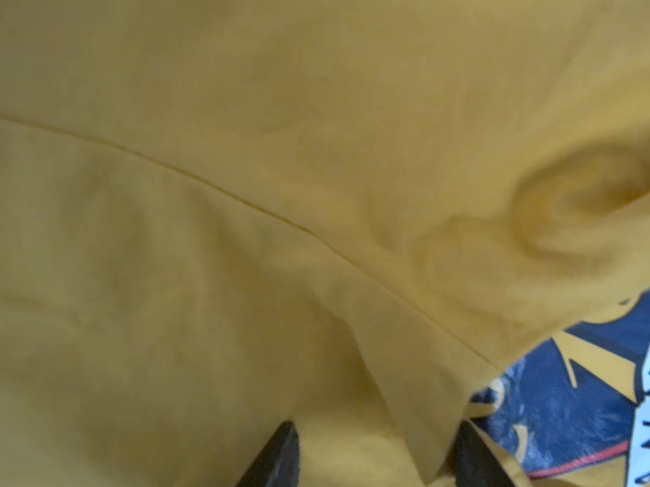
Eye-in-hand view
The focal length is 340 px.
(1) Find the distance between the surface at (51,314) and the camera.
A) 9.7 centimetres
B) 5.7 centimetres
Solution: A) 9.7 centimetres
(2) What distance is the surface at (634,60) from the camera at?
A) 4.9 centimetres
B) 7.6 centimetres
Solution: B) 7.6 centimetres
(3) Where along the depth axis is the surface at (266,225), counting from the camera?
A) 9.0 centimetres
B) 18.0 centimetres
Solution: A) 9.0 centimetres
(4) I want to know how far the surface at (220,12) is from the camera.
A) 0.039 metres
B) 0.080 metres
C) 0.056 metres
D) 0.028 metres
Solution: B) 0.080 metres
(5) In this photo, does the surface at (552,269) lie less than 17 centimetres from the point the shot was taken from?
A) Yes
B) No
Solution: A) Yes
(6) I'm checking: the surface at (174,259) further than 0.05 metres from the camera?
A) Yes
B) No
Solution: A) Yes
